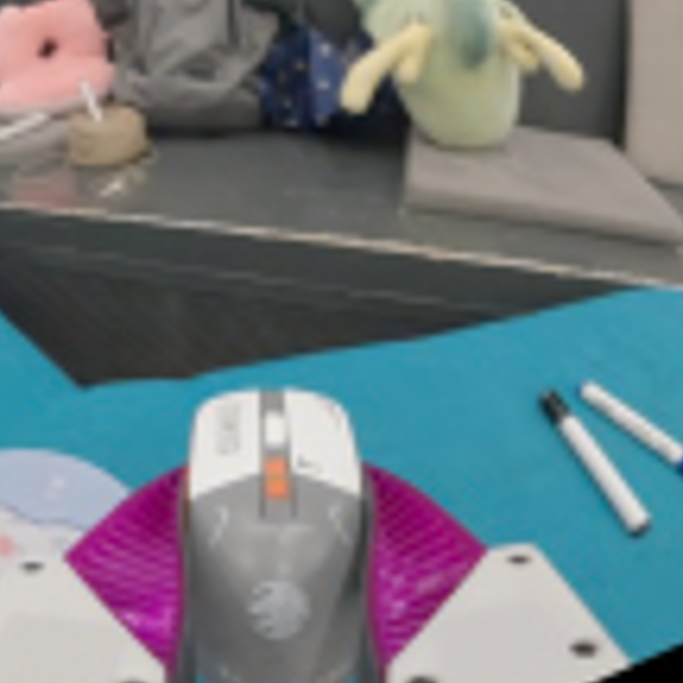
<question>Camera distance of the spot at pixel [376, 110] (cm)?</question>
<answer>106.4 centimeters</answer>
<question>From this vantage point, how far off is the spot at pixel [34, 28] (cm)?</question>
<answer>95.9 centimeters</answer>
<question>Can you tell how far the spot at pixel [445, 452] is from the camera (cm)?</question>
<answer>38.8 centimeters</answer>
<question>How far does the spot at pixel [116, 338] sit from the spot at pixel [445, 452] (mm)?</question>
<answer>584 millimeters</answer>
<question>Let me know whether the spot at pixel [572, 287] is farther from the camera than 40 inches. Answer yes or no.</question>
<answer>no</answer>
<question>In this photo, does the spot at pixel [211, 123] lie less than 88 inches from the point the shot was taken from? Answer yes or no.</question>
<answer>yes</answer>
